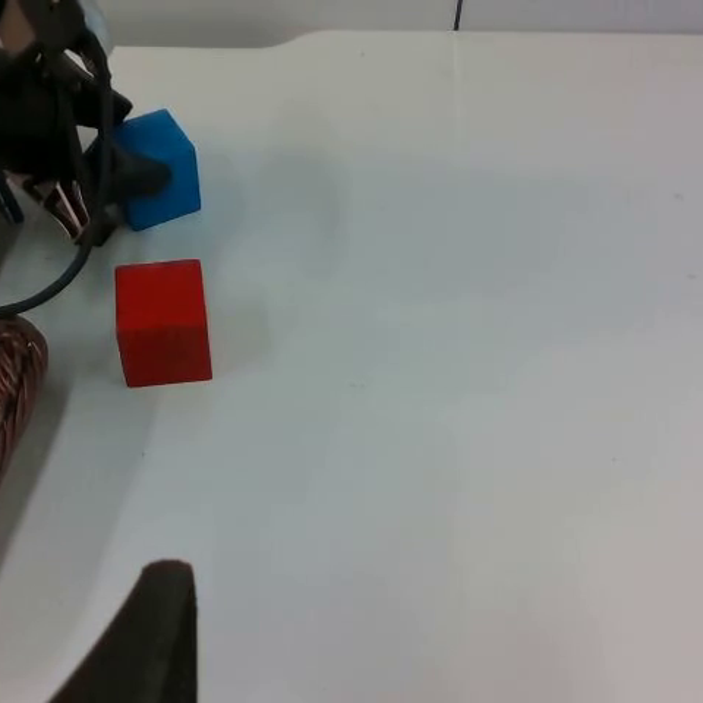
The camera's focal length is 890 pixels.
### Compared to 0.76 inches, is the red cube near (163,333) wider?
yes

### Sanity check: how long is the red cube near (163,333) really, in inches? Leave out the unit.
2.6

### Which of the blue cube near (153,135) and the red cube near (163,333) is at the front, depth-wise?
red cube

